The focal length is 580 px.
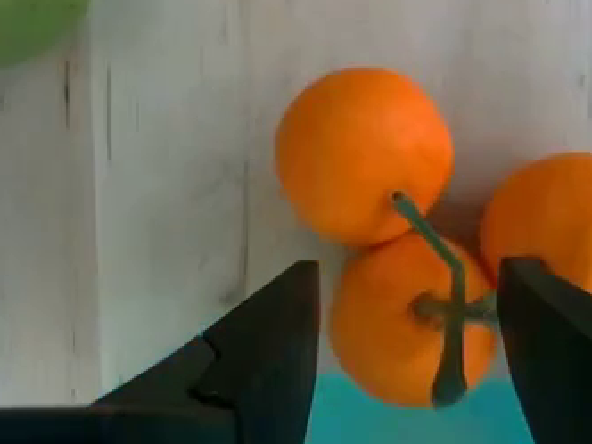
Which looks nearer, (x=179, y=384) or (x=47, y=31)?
(x=179, y=384)

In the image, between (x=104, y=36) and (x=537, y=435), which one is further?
(x=104, y=36)

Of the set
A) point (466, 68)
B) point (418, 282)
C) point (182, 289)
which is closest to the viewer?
point (418, 282)

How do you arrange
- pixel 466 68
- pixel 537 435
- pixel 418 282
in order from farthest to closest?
pixel 466 68, pixel 418 282, pixel 537 435

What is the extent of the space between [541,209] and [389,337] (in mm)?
47

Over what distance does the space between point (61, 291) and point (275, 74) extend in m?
0.093

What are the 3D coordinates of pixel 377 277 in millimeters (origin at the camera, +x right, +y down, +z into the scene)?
(20, 13, 138)

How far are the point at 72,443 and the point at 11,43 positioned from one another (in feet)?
0.389

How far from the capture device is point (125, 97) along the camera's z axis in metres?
0.173

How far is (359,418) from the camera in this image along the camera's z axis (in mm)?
146

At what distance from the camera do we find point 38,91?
6.98 inches

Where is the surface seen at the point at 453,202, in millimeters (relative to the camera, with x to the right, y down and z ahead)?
(45, -6, 161)

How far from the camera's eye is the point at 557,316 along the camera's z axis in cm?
7.8

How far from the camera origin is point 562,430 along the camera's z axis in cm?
7.8

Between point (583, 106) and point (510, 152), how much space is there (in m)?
0.024

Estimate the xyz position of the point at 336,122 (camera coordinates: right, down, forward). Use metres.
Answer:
(0.009, -0.023, 0.131)

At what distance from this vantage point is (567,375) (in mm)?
76

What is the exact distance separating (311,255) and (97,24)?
0.090 metres

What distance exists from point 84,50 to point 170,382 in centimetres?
13.5

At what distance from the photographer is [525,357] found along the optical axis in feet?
0.296

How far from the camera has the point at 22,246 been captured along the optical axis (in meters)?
0.187

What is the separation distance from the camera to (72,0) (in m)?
0.137
